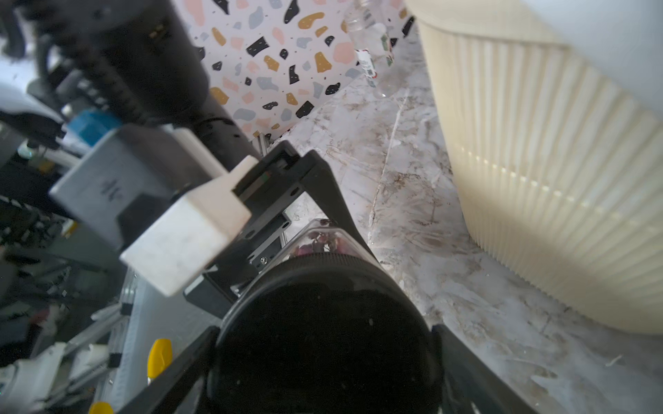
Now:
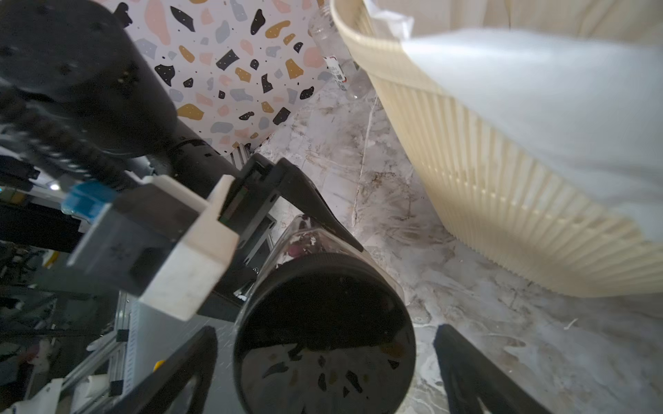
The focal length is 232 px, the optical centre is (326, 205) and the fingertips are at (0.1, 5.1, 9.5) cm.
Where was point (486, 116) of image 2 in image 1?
[602, 57]
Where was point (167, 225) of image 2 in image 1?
[174, 174]
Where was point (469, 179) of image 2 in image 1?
[530, 173]
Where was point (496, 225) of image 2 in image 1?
[535, 234]
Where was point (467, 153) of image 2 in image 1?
[541, 134]
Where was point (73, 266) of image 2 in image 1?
[57, 193]
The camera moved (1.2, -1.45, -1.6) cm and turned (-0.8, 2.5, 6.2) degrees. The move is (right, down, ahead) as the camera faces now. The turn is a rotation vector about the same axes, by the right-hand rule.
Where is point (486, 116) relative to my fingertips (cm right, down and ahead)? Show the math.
In image 1: (602, 57)
Lens distortion: small
Without the rotation = (602, 57) rotated by (0.8, -2.5, -6.2) degrees = (565, 32)
Disparity in y = 32 - 116 = -84 px
Pixels from centre = 32 - 205 = -173 px
Depth = (focal length * move down - pixels from centre * move ahead) / disparity = (232 * (-1.45) - (-173) * (-1.6)) / (-84) = (-336.4 - 276.8) / (-84) = -613.2 / (-84) = 7.3 cm
Right of the camera ≈ 5.0 cm
Down from the camera ≈ -2.6 cm
Offset = (right, down, depth) - fingertips = (5.0, -2.6, 7.3) - (0.1, 5.1, 9.5) = (4.9, -7.7, -2.2) cm
Between the fingers? no
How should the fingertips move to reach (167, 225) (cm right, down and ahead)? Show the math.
In image 1: (174, 174)
Lens distortion: small
Without the rotation = (174, 174) rotated by (0.8, -2.5, -6.2) degrees = (156, 187)
Disparity in y = 187 - 225 = -38 px
Pixels from centre = 187 - 205 = -18 px
Depth = (focal length * move down - pixels from centre * move ahead) / disparity = (232 * (-1.45) - (-18) * (-1.6)) / (-38) = (-336.4 - 28.8) / (-38) = -365.2 / (-38) = 9.6 cm
Right of the camera = (x - centre x) * depth / focal length = (167 - 326) * 9.6 / 232 = -6.6 cm
Down from the camera = (y - centre y) * depth / focal length = (225 - 205) * 9.6 / 232 = 0.8 cm
Offset = (right, down, depth) - fingertips = (-6.6, 0.8, 9.6) - (0.1, 5.1, 9.5) = (-6.7, -4.3, 0.1) cm
Between the fingers? no
